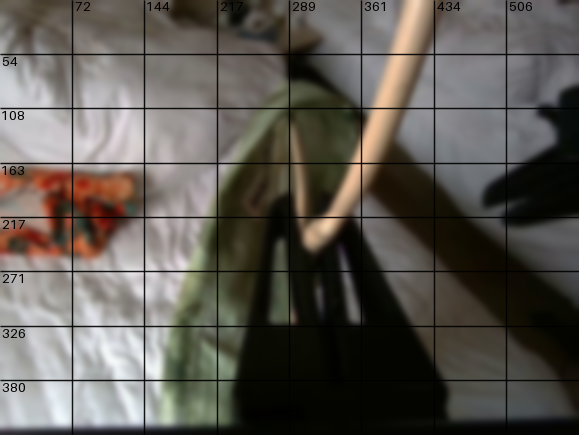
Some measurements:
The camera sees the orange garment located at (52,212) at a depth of 93.8cm.
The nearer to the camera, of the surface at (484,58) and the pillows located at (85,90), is the pillows located at (85,90).
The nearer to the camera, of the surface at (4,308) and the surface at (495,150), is the surface at (4,308).
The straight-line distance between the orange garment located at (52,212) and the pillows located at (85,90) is 31.6cm.
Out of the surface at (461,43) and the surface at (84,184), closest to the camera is the surface at (84,184).
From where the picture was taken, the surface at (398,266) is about 100.4cm away.
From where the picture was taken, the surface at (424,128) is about 152.5cm away.
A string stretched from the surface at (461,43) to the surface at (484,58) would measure 13.6cm.
